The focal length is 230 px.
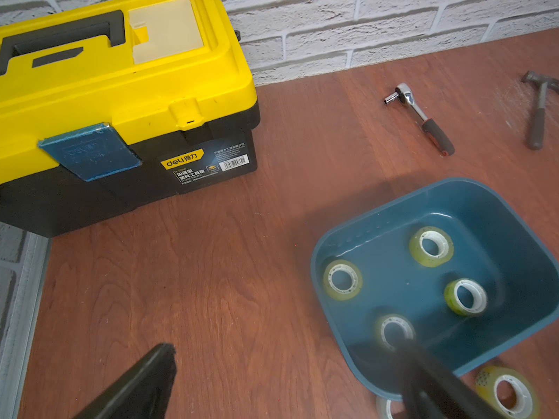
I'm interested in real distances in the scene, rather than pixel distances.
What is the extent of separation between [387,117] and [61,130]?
1.494 feet

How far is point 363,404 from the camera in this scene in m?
0.254

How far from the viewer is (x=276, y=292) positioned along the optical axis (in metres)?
0.312

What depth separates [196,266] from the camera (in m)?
0.335

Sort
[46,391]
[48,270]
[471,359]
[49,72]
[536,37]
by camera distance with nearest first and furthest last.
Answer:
[471,359] → [49,72] → [46,391] → [48,270] → [536,37]

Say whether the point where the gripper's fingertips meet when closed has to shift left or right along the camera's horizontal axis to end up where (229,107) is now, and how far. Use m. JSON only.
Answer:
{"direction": "left", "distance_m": 0.056}

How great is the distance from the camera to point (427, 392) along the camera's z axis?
0.260ft

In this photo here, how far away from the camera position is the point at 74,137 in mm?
232

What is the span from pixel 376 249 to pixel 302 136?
0.221 metres

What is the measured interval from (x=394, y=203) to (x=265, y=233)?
0.585ft

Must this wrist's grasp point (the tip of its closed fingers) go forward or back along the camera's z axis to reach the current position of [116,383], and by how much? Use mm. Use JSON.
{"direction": "back", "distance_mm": 26}

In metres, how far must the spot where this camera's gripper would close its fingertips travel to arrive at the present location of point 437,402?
0.053

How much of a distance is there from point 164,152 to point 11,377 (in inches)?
14.13

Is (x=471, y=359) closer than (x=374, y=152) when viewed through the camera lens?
Yes

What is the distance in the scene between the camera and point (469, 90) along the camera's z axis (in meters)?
0.436

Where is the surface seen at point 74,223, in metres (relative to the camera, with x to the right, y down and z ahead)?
(-0.298, 0.019, 0.352)

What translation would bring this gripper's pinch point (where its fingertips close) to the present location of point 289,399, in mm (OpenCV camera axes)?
(8, 151, 169)

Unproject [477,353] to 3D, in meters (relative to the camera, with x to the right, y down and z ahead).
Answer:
(0.186, 0.126, 0.210)

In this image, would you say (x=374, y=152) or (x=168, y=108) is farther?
(x=374, y=152)

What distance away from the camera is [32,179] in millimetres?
256

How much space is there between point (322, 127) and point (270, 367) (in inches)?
14.16

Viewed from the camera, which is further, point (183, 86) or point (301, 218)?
point (301, 218)

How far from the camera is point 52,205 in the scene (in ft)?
0.995

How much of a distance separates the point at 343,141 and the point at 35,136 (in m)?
0.388

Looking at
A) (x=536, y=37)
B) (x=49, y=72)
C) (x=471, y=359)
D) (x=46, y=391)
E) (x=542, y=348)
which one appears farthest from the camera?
(x=536, y=37)

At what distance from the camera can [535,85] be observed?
1.406 feet

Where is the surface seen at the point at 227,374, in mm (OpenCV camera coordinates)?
(-61, 184, 279)
